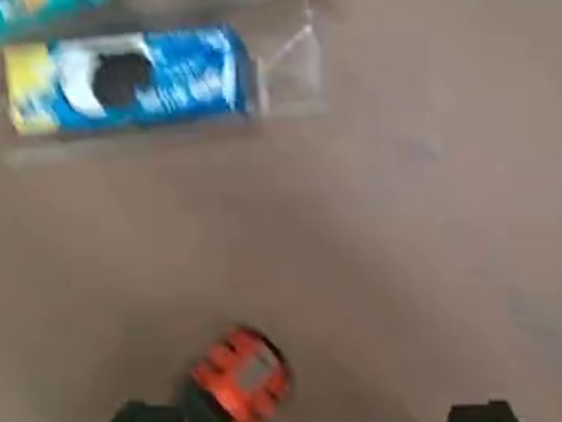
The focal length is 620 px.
- depth of point 281,179: 560 millimeters
- point 295,418 depth value: 577 millimeters
- estimated 3D distance, point 75,99 to point 441,390: 398 millimeters
- point 545,250 z distance from camera: 524 millimeters
